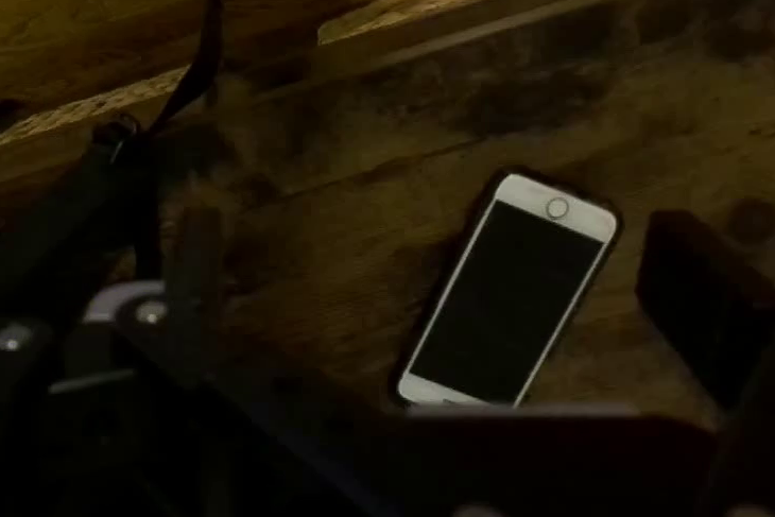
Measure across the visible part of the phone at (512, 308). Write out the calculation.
True size: about 6.8 cm
Edge pixels: (445, 274), (561, 333)
Apparent size = sqrt((561 - 445)^2 + (333 - 274)^2) = 130 px
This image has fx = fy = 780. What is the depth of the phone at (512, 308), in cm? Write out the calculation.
Depth = focal length * true size / apparent size = 780 * 6.8 / 130 = 40.8 cm
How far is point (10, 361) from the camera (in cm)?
10.1
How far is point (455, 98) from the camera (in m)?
0.381
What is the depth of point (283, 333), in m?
0.418
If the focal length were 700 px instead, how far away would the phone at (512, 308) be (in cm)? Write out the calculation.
Depth = focal length * true size / apparent size = 700 * 6.8 / 130 = 36.6 cm
